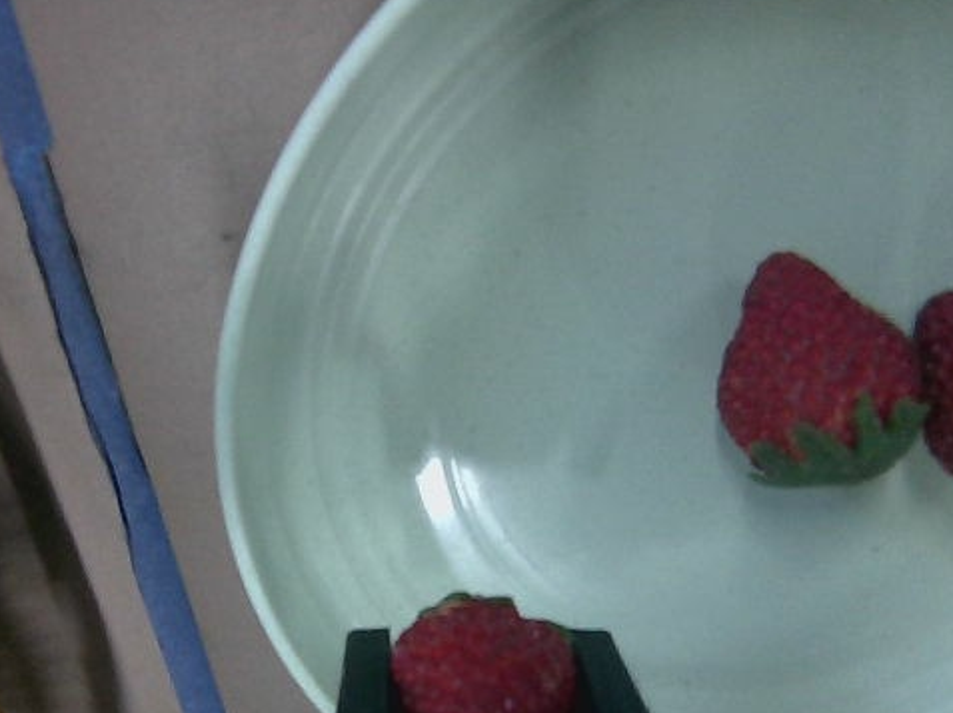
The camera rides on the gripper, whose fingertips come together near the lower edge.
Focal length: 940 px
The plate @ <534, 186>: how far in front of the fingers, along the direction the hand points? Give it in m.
0.016 meters
